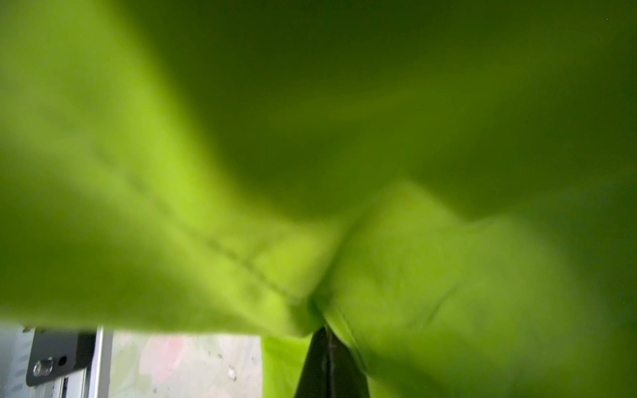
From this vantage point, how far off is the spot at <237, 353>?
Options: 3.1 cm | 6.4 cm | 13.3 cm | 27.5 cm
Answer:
13.3 cm
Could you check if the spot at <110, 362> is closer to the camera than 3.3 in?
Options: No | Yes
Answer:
No
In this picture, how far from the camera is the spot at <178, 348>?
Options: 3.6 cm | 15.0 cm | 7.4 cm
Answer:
15.0 cm
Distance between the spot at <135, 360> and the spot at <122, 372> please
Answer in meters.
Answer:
0.015 m
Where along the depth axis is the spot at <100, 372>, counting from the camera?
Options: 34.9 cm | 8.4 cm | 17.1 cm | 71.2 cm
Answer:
17.1 cm
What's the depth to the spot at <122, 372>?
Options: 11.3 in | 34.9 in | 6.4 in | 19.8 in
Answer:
6.4 in
